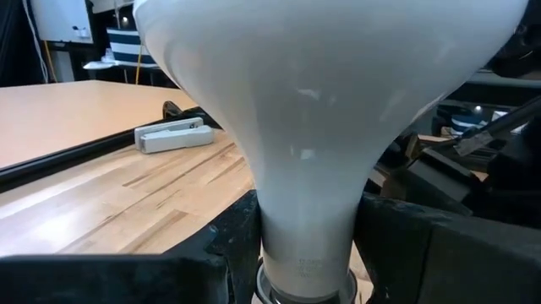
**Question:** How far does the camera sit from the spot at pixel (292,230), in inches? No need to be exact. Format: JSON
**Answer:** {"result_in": 3}

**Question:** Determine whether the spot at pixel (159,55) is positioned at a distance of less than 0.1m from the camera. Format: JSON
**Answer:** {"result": true}

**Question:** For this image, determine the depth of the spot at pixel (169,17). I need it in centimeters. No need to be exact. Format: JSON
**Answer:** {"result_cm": 5}

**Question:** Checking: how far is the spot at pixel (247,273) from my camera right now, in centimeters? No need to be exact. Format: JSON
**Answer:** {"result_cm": 8}

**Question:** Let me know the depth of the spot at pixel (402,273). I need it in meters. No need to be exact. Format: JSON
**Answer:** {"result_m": 0.07}

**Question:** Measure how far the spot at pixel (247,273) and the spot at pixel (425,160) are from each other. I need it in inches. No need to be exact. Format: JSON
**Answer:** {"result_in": 4}

